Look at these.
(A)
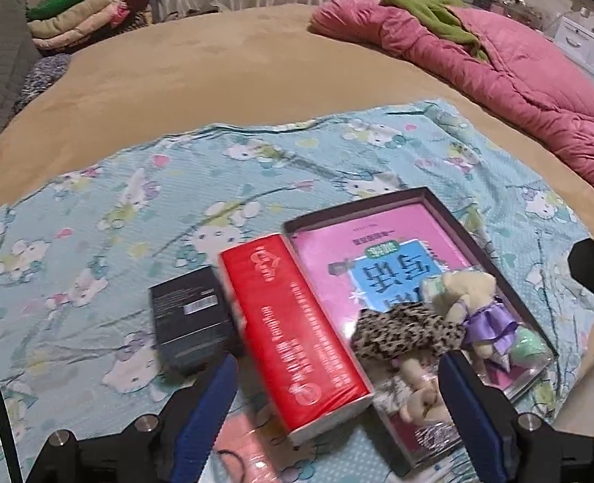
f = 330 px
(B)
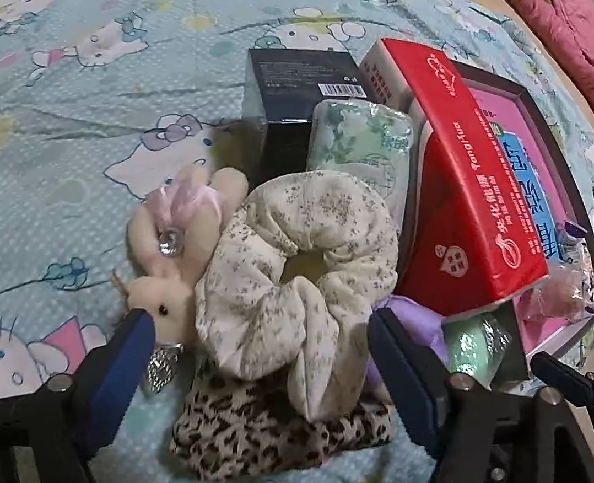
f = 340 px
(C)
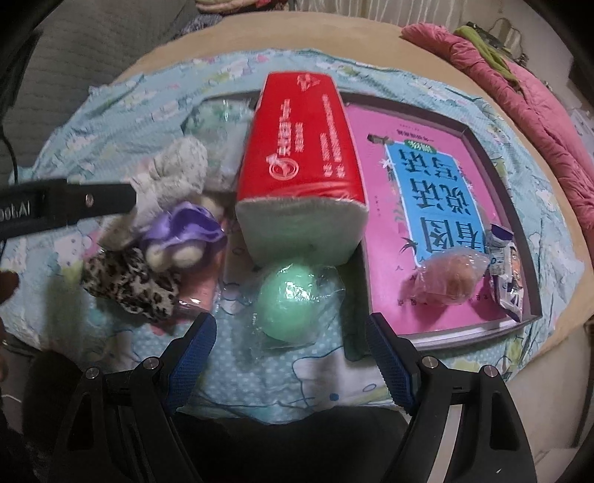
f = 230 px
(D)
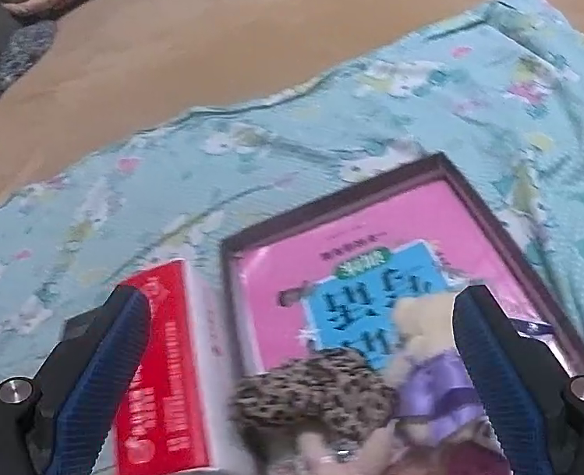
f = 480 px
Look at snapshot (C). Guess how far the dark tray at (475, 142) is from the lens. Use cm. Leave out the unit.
23.5
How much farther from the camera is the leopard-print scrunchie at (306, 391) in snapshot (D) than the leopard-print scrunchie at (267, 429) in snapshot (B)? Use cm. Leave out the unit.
15.5
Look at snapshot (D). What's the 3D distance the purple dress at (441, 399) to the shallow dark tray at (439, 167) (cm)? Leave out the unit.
26.2
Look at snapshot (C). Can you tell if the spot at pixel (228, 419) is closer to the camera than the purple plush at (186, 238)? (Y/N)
N
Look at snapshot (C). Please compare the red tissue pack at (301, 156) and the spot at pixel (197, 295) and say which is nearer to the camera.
red tissue pack at (301, 156)
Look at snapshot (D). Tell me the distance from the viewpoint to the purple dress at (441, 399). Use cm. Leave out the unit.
22.9
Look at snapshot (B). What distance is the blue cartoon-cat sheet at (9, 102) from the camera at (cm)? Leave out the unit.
17.8
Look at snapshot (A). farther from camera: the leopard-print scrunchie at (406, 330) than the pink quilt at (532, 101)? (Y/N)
N
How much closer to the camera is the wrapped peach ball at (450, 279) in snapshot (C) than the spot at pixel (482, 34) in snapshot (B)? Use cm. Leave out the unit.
30.9
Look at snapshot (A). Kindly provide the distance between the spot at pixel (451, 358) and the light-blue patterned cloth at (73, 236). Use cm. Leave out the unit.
53.5
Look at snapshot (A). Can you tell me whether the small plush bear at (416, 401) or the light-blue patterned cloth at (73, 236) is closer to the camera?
small plush bear
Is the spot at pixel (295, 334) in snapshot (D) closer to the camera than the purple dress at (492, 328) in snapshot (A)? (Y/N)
N
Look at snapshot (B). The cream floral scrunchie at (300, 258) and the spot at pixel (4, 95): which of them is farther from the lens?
spot at pixel (4, 95)
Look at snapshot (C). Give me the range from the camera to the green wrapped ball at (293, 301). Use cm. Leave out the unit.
14.1
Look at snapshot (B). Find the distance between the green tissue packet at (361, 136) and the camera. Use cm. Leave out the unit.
16.0
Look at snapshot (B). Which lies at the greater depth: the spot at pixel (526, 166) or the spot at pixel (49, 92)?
spot at pixel (526, 166)
